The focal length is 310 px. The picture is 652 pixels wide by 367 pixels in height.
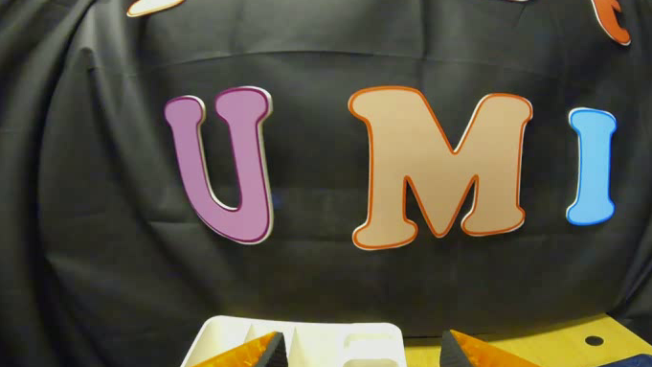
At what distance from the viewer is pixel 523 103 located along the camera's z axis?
17.82 inches

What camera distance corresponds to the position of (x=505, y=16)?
1.493ft

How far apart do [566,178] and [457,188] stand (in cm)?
24.3

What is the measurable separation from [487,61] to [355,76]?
245 mm

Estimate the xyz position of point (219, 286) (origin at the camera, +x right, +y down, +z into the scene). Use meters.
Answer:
(-0.233, 0.240, 0.601)

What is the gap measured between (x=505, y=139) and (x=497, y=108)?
0.206 feet

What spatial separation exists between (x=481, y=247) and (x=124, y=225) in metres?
0.747

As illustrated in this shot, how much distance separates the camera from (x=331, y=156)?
51.3 centimetres

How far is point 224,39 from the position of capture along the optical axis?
526 mm

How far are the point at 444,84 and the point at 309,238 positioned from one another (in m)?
0.385

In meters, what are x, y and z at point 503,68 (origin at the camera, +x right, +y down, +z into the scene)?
(0.314, -0.248, 0.467)

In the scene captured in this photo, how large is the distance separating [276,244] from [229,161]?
19.0cm

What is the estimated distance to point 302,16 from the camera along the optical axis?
19.81 inches

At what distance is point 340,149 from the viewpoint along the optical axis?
51.0 centimetres

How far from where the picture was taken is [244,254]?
0.571 meters

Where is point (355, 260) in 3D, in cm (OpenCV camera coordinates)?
(5.1, 15.5, 53.7)

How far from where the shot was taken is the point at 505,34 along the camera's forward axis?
0.459 meters

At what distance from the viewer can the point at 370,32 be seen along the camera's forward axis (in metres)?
0.494
